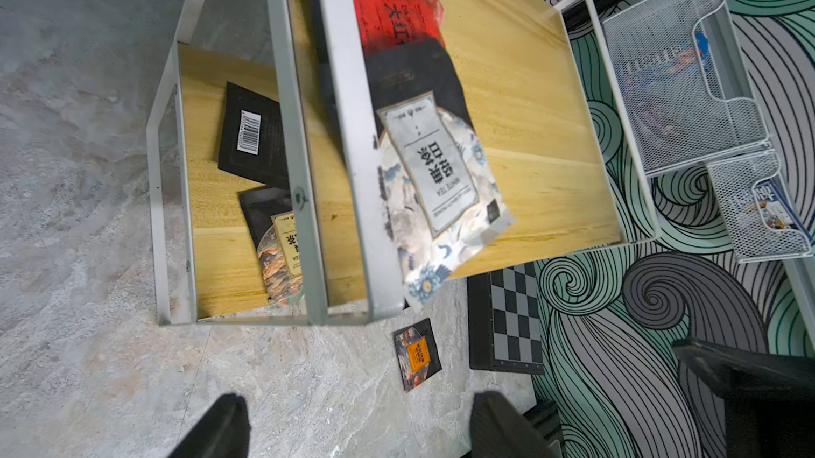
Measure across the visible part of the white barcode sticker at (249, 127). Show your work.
True size ≈ 3.3 cm
Endpoints: (247, 152), (251, 112)
Apparent size = sqrt((251 - 247)^2 + (152 - 112)^2) = 40 px
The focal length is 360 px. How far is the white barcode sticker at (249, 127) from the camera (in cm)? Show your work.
Distance = focal length * true size / apparent size = 360 * 3.3 / 40 = 29.7 cm
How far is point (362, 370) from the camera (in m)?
0.501
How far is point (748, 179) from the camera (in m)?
0.524
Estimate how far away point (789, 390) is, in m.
0.231
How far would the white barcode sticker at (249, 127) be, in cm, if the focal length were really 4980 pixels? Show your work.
Distance = focal length * true size / apparent size = 4980 * 3.3 / 40 = 410.9 cm
